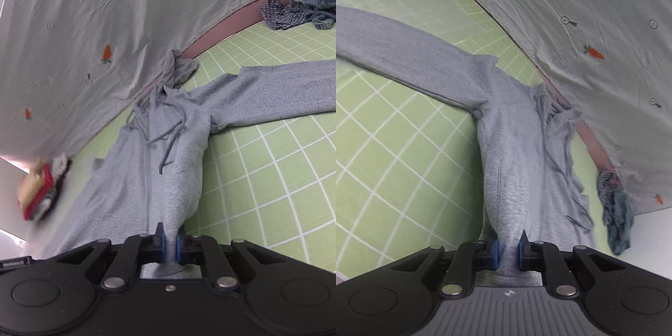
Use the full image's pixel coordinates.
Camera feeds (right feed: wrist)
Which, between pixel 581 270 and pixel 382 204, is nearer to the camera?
pixel 581 270

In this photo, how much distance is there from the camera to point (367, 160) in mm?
157

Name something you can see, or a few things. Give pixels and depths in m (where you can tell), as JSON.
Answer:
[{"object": "grey zip hoodie", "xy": [514, 165]}, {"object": "green grid mat", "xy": [379, 160], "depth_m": 0.167}]

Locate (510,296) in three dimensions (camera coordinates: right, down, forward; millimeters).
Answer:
(2, 42, 53)

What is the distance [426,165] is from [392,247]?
99 mm

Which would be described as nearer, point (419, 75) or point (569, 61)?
point (419, 75)

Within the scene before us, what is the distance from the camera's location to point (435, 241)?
0.188m

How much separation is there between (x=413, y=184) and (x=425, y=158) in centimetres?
3.5

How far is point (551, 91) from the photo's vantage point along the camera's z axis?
2.038 ft

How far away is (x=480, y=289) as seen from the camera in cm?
5.8

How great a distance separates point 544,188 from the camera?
0.364 meters

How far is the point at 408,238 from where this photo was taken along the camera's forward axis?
166mm

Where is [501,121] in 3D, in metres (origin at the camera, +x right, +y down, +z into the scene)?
(-0.003, -0.068, 0.276)

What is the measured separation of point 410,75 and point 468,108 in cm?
10.3

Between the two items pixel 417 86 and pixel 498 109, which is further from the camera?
pixel 498 109

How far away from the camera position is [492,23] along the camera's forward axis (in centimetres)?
47.4

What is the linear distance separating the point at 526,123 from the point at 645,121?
557 millimetres

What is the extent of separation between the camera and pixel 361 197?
0.468 ft
